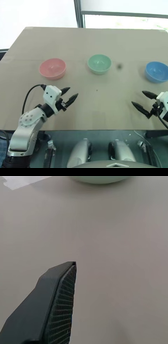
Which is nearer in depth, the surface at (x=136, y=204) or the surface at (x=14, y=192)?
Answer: The surface at (x=136, y=204).
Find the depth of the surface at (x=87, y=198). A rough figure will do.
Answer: 264 mm.
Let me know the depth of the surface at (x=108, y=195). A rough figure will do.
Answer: 263 mm.
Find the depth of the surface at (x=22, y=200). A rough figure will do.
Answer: 276 mm.
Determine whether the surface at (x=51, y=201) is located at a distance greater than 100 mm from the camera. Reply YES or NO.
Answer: YES.
